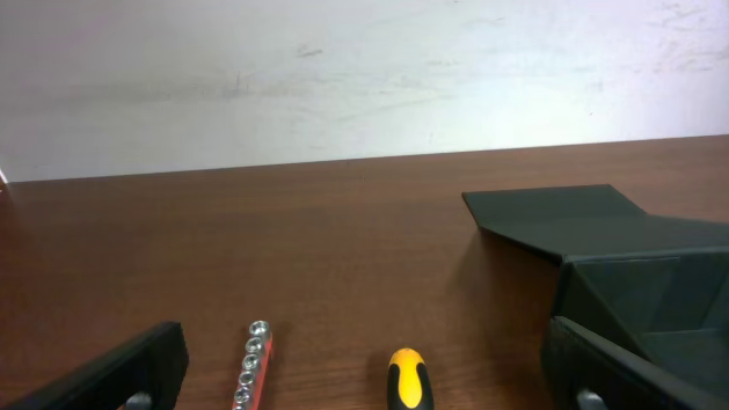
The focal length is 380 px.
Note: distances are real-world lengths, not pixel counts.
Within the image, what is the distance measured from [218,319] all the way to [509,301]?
25.6cm

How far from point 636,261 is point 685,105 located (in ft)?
1.744

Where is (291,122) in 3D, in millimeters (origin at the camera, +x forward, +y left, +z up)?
(573, 111, 126)

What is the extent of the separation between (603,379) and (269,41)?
1.793 ft

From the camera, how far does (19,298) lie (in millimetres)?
359

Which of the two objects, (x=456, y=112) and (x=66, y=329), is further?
(x=456, y=112)

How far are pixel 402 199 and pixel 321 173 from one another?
145 millimetres

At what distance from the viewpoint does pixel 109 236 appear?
1.454ft

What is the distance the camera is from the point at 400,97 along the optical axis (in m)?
0.569

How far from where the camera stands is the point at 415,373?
0.240 meters

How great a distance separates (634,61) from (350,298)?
0.572 metres

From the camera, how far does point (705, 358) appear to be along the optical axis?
27.1 cm

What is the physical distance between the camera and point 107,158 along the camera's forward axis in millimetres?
575

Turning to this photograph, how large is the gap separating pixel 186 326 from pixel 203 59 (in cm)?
37.3

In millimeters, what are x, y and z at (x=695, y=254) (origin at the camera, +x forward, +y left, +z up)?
(256, -229, -34)

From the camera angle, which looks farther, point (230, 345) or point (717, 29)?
point (717, 29)

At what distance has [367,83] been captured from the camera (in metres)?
0.555

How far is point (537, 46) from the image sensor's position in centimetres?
54.9

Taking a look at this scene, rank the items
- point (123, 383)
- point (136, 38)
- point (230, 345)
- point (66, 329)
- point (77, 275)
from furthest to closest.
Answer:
point (136, 38)
point (77, 275)
point (66, 329)
point (230, 345)
point (123, 383)

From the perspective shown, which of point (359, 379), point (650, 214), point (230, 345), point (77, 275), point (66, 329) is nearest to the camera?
point (359, 379)

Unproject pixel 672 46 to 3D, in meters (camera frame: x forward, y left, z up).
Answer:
(0.563, -0.468, 0.240)

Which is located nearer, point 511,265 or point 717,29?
point 511,265

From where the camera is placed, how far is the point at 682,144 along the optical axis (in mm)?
614
